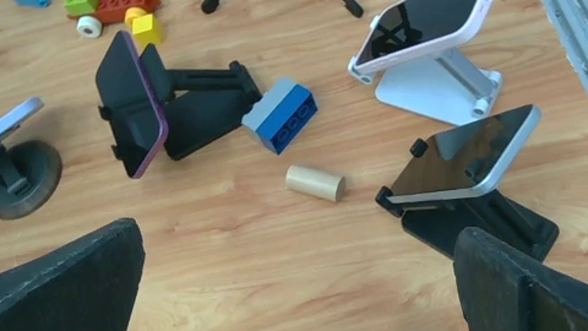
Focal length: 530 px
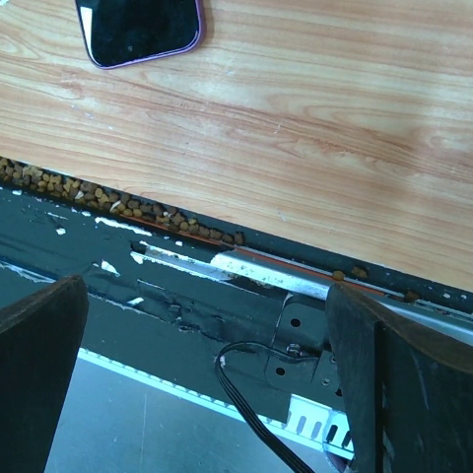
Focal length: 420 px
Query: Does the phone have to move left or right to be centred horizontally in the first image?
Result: Left
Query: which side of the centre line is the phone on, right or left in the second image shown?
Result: Left
